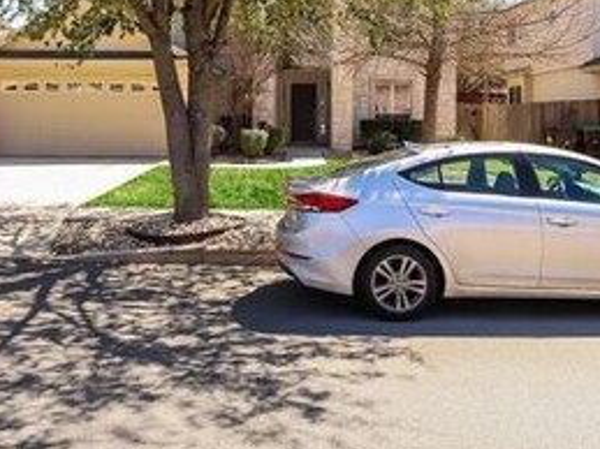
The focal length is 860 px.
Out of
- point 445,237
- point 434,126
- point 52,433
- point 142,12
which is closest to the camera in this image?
point 52,433

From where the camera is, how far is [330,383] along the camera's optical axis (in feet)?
18.5

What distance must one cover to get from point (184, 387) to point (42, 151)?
19.9 meters

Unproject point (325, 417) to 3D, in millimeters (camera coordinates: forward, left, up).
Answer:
(5024, -141, -1077)

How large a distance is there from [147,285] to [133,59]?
16337 millimetres

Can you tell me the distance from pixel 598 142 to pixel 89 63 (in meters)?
13.9

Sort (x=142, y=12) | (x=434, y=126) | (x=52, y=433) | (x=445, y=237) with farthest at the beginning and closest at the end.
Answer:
(x=434, y=126) > (x=142, y=12) > (x=445, y=237) > (x=52, y=433)

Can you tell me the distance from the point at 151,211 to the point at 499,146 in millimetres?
6581

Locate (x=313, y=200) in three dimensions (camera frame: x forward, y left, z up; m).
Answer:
(7.30, -0.12, 0.22)

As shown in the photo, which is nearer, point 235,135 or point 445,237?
point 445,237

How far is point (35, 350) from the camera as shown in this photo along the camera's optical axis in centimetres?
619

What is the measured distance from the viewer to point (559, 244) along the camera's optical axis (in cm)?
712

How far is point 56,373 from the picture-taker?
5.69 metres

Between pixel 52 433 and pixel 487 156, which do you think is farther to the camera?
pixel 487 156

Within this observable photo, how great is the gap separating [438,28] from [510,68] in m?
9.60

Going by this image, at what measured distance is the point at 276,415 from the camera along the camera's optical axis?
5.05 metres

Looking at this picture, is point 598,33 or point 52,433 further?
point 598,33

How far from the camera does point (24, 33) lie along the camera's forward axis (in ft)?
41.9

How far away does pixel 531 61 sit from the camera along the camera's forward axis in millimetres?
26585

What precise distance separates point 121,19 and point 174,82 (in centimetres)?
160

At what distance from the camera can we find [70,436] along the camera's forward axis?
4.66 m

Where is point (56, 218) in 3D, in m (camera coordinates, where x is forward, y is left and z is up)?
(12.36, 3.50, 0.10)

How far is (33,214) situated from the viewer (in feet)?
42.1
